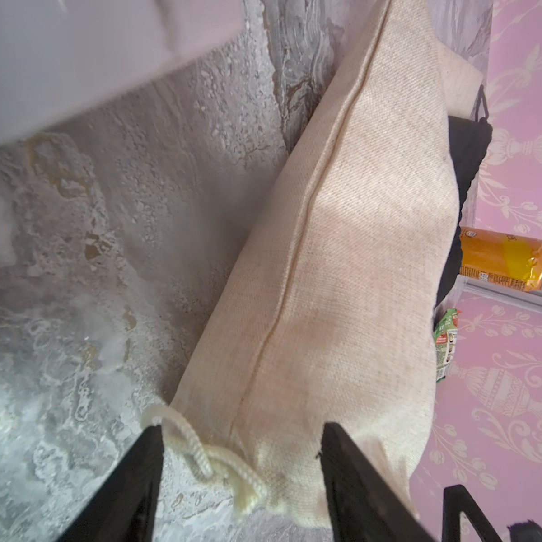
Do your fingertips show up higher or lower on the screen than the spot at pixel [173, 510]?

higher

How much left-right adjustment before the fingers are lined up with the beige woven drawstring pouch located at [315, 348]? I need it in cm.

right 2.7 cm

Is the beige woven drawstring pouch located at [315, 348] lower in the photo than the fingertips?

no

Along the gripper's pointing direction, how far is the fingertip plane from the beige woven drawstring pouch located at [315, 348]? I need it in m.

approx. 0.029 m

